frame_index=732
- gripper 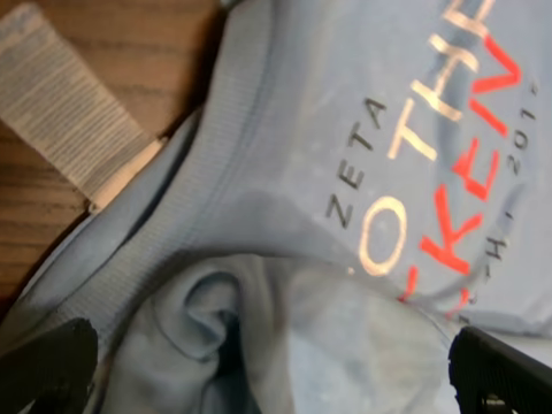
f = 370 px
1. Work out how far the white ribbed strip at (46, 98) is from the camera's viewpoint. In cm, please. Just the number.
10.3
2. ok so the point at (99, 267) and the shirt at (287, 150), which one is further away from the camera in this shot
shirt at (287, 150)
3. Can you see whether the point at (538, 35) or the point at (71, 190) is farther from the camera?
point at (538, 35)
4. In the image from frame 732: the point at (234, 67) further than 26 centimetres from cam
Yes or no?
No.
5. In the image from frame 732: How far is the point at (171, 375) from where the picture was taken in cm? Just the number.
12.2
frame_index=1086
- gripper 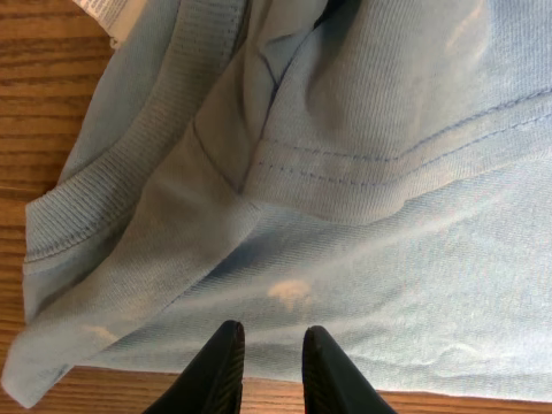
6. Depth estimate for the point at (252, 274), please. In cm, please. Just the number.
13.0
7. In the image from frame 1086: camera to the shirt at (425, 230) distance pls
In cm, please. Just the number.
12.7
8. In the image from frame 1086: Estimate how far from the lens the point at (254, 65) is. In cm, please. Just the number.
9.9
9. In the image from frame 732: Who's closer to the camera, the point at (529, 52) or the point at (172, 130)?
point at (172, 130)
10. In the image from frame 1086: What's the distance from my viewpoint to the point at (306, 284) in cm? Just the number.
13.4
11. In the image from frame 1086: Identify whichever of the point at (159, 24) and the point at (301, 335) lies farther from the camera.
point at (301, 335)
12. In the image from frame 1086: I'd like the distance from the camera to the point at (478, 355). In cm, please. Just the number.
15.1
